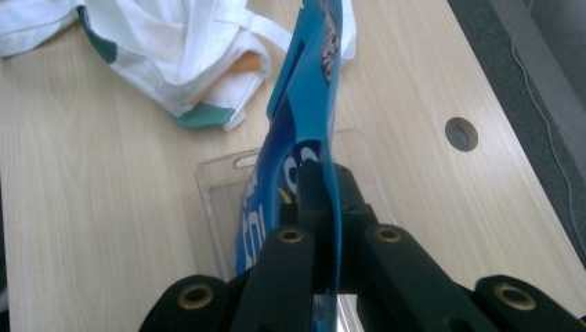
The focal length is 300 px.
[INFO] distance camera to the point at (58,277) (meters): 0.273
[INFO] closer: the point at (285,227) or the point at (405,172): point at (285,227)
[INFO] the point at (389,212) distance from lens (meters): 0.349
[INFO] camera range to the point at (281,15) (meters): 0.401
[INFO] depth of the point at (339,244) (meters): 0.077
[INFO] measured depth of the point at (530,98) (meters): 1.324
